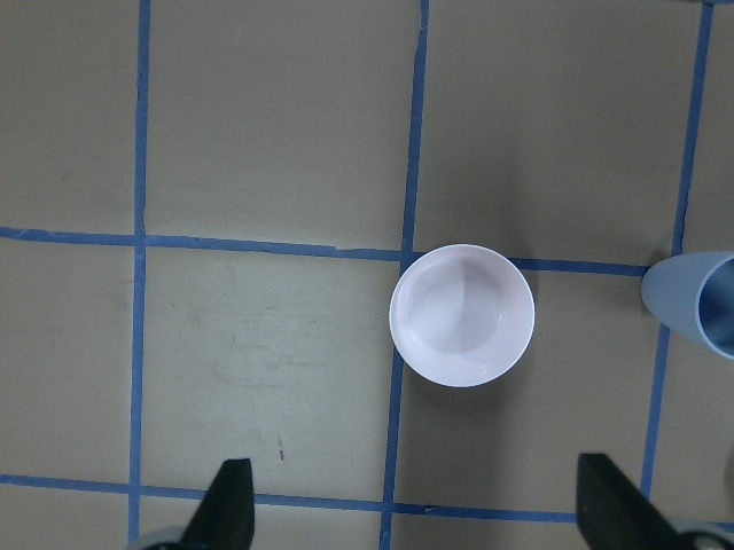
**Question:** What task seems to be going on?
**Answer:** The gripper seems to be getting ready to pick up or move tableware on a taped surface.

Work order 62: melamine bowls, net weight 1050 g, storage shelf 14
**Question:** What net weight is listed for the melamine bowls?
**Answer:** The listed net weight is 1050 g.

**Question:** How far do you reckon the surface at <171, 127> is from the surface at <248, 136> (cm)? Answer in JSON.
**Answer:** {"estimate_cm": 6.9}

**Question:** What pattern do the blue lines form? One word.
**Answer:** Grid

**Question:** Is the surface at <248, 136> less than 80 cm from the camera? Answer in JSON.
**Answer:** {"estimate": true}

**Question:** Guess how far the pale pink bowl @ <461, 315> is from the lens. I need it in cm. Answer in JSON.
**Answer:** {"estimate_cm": 47.9}

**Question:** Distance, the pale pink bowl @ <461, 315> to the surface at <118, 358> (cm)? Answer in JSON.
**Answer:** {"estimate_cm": 31.9}

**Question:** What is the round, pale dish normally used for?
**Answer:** It is normally used for holding or serving food.

